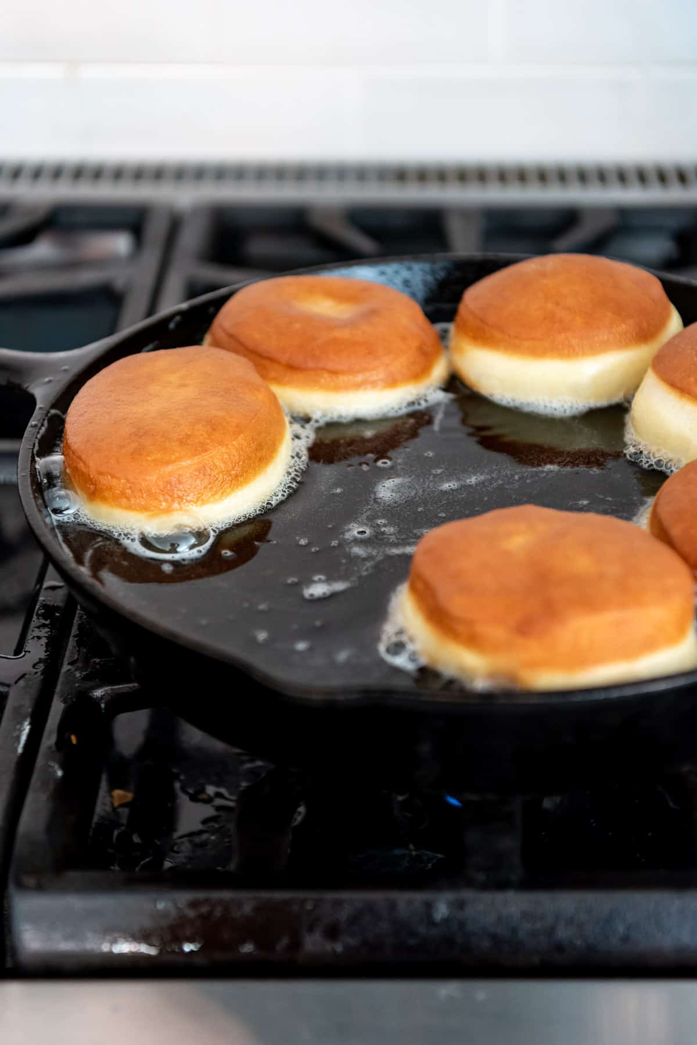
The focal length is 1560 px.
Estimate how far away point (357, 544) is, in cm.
52.6
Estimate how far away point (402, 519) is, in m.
0.539
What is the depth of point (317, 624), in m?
0.489
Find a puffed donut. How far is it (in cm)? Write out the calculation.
Location: (333, 343)
Edge pixels: (215, 318), (445, 370)
Size in pixels = sqrt((445 - 215)^2 + (370 - 318)^2) = 236 px
Actual size ≈ 8.8 cm
Depth = focal length * actual size / size in pixels = 1560 * 8.8 / 236 = 58.2 cm
